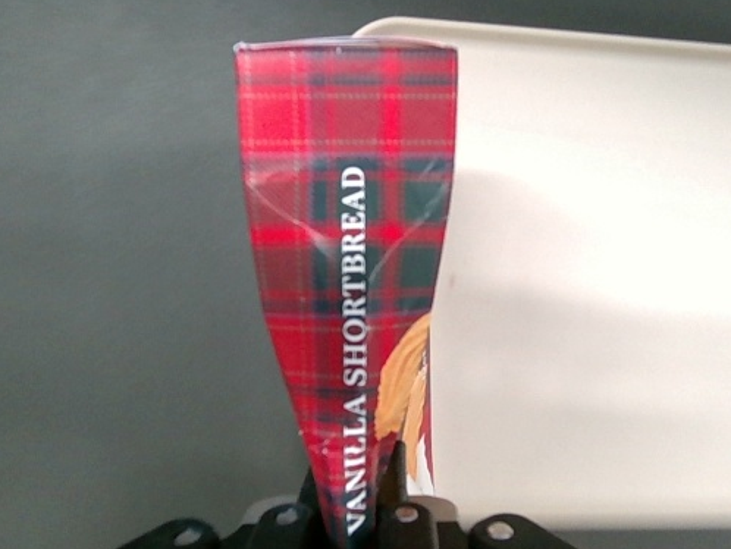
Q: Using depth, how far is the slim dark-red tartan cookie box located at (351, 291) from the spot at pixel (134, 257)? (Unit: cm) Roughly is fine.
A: 23 centimetres
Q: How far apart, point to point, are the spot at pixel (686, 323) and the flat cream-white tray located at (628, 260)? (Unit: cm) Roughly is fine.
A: 5 centimetres
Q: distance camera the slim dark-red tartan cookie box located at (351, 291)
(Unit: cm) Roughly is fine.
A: 10 centimetres
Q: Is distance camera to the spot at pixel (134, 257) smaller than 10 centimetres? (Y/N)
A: N
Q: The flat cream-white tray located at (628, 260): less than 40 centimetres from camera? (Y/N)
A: Y
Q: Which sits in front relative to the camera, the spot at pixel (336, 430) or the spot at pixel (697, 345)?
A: The spot at pixel (336, 430)
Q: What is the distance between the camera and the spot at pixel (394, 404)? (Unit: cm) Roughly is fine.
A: 11 centimetres
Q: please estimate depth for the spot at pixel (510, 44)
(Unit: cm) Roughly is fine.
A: 29 centimetres
